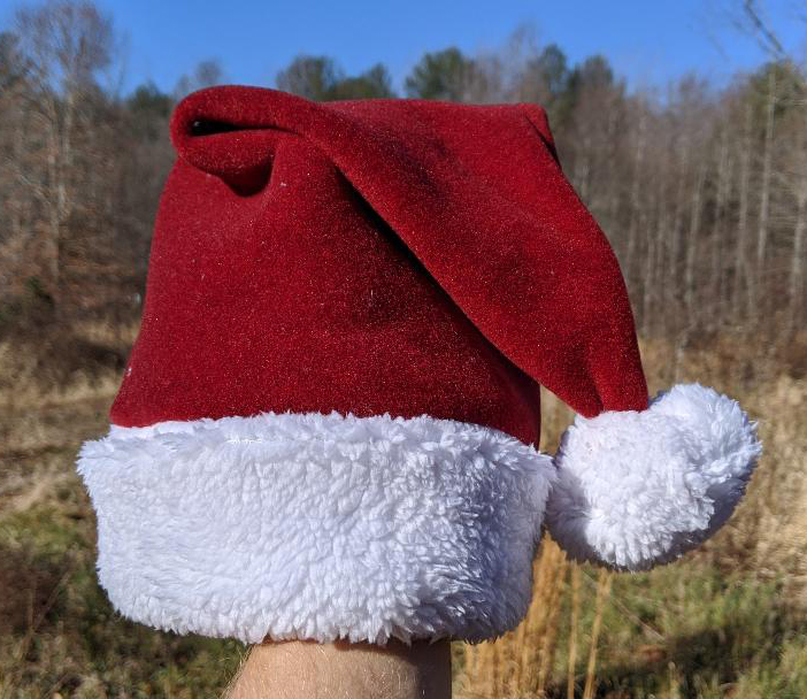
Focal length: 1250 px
- the fuzzy white trim @ 316,527 distance from lens: 0.545 meters
- the white pompom distance from lens: 0.584 meters
- the red fleece hat @ 383,381 distance from lens: 0.572 meters
- the red fleece hat @ 383,381 real width: 0.291 meters
- length estimate for the fuzzy white trim @ 316,527: 0.194 meters
